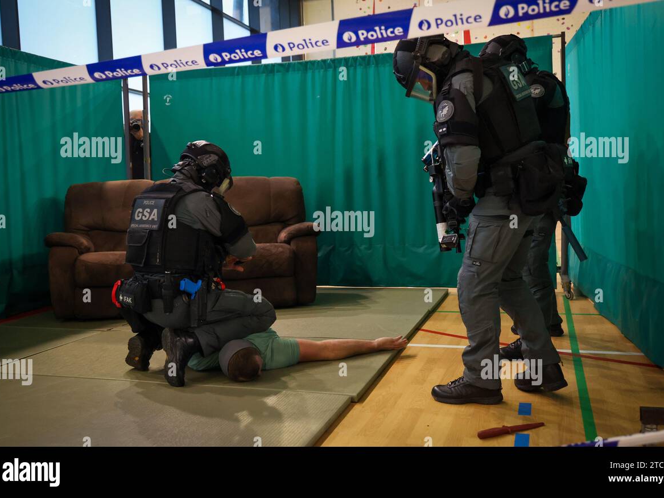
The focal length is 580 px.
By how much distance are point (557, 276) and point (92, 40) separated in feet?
19.6

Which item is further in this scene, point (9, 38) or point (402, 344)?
point (9, 38)

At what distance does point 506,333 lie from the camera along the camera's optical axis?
424 centimetres

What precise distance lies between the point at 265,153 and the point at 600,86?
143 inches

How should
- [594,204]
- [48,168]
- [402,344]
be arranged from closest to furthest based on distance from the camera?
[402,344] < [594,204] < [48,168]

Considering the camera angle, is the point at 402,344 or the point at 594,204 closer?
the point at 402,344

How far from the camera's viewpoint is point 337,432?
8.13 ft

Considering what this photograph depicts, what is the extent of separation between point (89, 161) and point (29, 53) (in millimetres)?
1209

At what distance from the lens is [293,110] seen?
260 inches

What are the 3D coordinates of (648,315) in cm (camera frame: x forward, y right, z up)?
(341, 188, -39)

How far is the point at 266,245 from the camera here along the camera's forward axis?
17.4 feet

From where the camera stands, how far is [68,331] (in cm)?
456

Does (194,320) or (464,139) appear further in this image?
(194,320)

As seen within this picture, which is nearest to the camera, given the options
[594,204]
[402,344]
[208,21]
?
[402,344]

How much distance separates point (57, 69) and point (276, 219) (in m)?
2.34

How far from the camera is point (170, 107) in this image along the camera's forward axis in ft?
22.6

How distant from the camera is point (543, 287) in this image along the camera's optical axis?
12.3 feet

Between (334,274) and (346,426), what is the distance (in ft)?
13.4

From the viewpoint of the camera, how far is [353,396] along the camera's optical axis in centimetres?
285

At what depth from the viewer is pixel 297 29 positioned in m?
3.65

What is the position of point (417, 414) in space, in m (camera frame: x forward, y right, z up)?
(2.67, 0.40, -0.76)

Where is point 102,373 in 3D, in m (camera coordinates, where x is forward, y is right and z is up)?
(3.38, -1.32, -0.72)

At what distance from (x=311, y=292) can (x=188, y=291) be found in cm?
244
